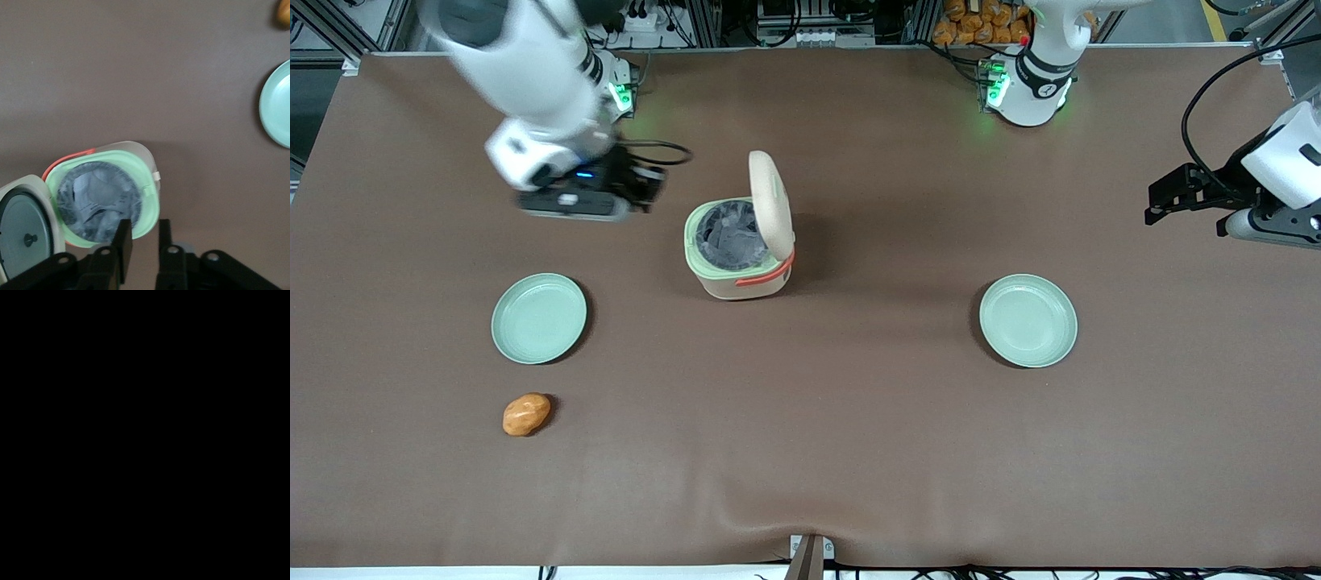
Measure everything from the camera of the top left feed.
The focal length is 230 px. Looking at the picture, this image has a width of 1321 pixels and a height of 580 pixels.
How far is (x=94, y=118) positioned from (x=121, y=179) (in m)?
0.219

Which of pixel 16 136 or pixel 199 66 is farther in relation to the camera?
pixel 16 136

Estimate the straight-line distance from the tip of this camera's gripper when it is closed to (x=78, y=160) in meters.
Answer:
0.250

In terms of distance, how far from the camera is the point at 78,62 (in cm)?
52.3

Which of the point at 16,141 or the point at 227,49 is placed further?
the point at 16,141

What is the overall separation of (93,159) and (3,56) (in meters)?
0.360

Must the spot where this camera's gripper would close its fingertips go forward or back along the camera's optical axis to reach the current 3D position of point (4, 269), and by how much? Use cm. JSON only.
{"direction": "forward", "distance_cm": 12.4}

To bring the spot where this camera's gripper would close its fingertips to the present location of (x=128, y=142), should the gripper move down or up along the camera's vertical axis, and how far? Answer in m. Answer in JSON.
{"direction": "up", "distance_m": 0.059}

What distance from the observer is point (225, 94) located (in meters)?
0.498

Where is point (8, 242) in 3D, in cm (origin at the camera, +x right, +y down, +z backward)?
(-16.9, 12.1, -29.7)

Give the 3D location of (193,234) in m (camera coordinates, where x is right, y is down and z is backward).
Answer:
(0.119, 0.219, -0.559)

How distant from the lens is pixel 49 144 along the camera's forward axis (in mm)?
560

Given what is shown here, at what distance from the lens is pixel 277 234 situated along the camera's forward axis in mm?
536

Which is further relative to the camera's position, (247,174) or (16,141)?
(16,141)

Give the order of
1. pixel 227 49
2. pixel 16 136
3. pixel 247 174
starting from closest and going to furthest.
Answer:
pixel 227 49 < pixel 247 174 < pixel 16 136

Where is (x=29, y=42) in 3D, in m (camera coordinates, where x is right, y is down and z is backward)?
(-0.254, -0.227, -0.527)

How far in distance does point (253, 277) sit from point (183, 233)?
0.508 m

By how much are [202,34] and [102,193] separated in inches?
15.03

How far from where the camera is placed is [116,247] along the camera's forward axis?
0.115 meters

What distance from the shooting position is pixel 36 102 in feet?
1.795

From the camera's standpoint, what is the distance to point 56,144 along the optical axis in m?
0.558

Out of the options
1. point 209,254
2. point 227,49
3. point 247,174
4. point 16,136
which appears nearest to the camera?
point 209,254

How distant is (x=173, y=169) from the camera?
53.8 centimetres

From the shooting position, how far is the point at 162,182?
1.790 feet

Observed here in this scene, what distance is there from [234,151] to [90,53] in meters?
0.388

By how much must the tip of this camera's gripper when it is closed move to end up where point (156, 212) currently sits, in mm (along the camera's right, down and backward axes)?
(18, 59, -234)

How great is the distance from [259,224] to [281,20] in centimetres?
44.9
